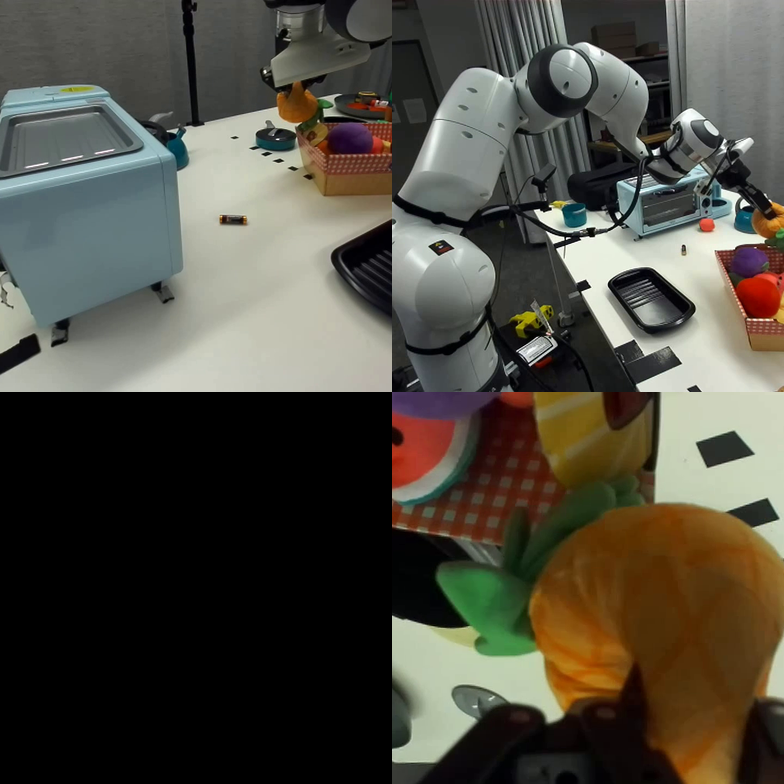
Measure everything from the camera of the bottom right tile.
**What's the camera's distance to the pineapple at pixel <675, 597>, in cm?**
About 13.6 centimeters.

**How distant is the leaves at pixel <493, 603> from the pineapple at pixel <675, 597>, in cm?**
About 6.2 centimeters.

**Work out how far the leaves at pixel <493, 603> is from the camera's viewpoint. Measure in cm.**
About 17.3 centimeters.

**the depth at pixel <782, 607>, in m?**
About 0.148 meters.

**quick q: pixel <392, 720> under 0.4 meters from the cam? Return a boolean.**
False

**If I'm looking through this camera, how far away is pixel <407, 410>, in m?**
About 0.172 meters.

